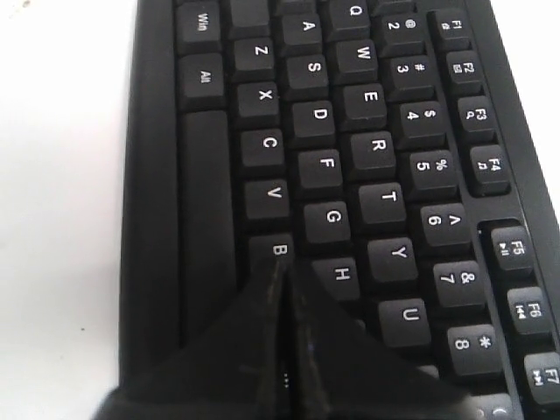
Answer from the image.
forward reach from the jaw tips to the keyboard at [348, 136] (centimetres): 4.7
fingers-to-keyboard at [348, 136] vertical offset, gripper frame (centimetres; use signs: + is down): -3.9
